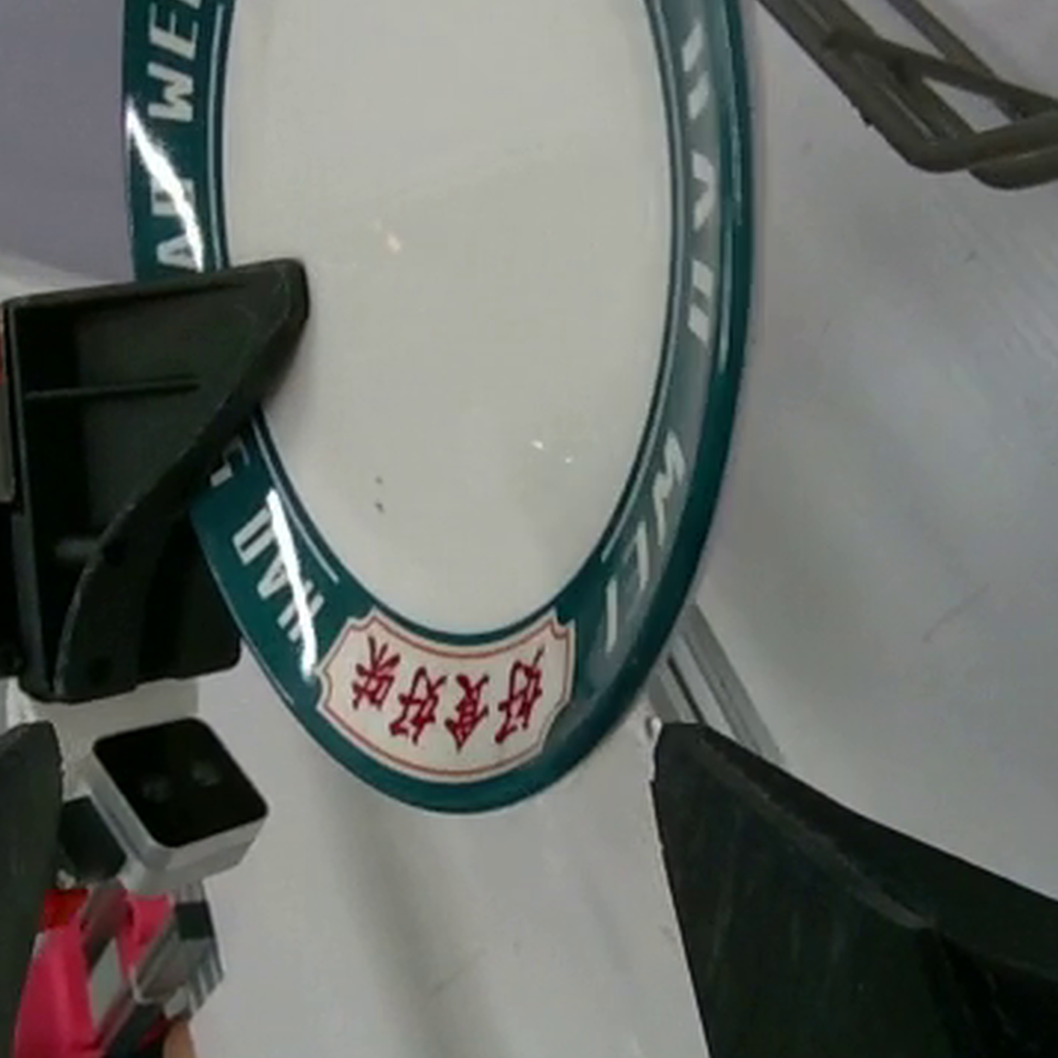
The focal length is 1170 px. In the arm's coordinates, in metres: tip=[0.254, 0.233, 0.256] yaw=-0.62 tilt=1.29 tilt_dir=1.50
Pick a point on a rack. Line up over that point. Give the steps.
Rack: at (917, 66)
Going straight down, the gripper lands at: (545, 741)
Offset right in the image ≈ -0.005 m (measured parallel to the ground, though from here the point appears right of the landing spot)
Offset up in the image ≈ 0.131 m
Image right, in the arm's axes = (cos(yaw), sin(yaw)) = (cos(-0.62), sin(-0.62)) = (0.814, -0.581)
Image up, in the arm's axes = (-sin(yaw), cos(yaw)) = (0.581, 0.814)
Move = offset right × image right + offset up × image up = -0.005 × (0.814, -0.581) + 0.131 × (0.581, 0.814) = (0.072, 0.110) m
Goal = tip + move = (0.254, 0.233) + (0.072, 0.110) = (0.326, 0.343) m
Length of the move = √(0.072² + 0.110²) = 0.131 m
Lined up before moving (within 0.02 m)? 0.131 ≥ 0.02, so no
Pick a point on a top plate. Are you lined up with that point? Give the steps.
Top plate: at (443, 75)
Going straight down, the gripper lands at: (545, 741)
Offset right in the image ≈ -0.013 m
Offset up in the image ≈ 0.104 m
Image right, in the arm's axes = (cos(yaw), sin(yaw)) = (cos(-0.62), sin(-0.62)) = (0.814, -0.581)
Image up, in the arm's axes = (-sin(yaw), cos(yaw)) = (0.581, 0.814)
Move = offset right × image right + offset up × image up = -0.013 × (0.814, -0.581) + 0.104 × (0.581, 0.814) = (0.050, 0.092) m
Goal = tip + move = (0.254, 0.233) + (0.050, 0.092) = (0.304, 0.325) m
Length of the move = √(0.050² + 0.092²) = 0.105 m
Lined up (within 0.02 m)? 0.105 ≥ 0.02, so no
